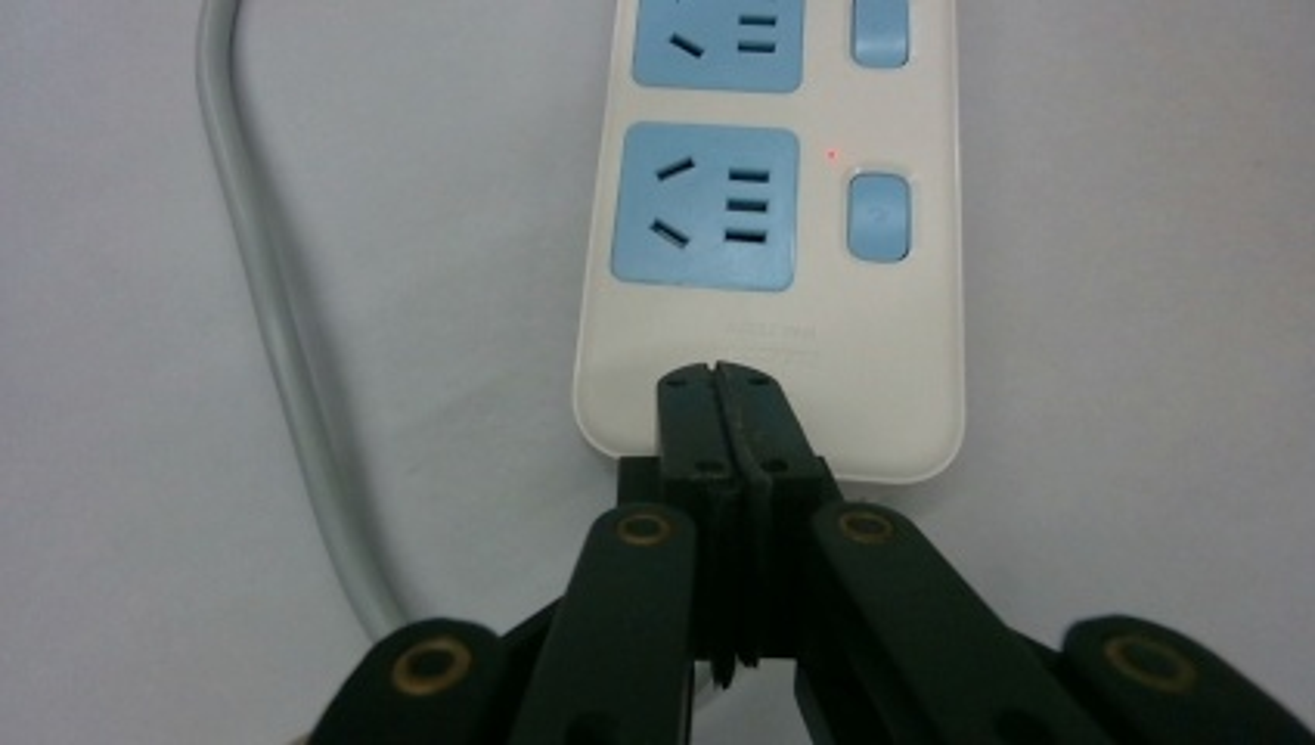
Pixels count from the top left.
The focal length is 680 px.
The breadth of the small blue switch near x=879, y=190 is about 1.1 cm.
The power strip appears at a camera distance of 12.7 cm.
